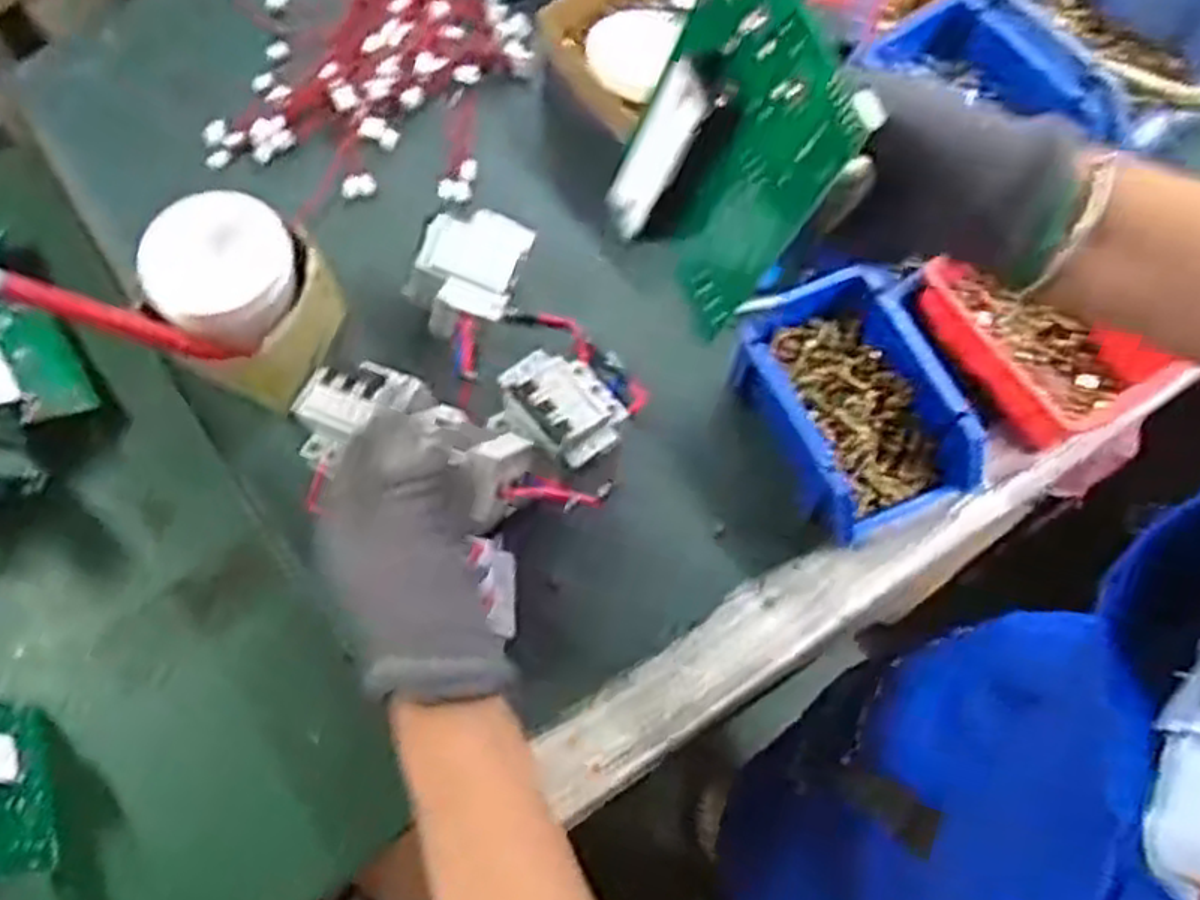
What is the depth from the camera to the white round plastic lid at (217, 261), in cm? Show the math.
Opposite edges: (135, 270), (299, 270)
True span across the line of sight ~ 10.8 cm
Span in the image = 299 - 135 = 164 px
Focal length ~ 980 px
Distance = focal length * true span / span in the image = 980 * 10.8 / 164 = 64.5 cm
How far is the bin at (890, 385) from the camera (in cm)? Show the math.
Opposite edges: (789, 289), (918, 509)
True span across the line of sight ~ 16.3 cm
Span in the image = sqrt((918 - 789)**2 + (509 - 289)**2) = 255 px
Distance = focal length * true span / span in the image = 980 * 16.3 / 255 = 62.6 cm
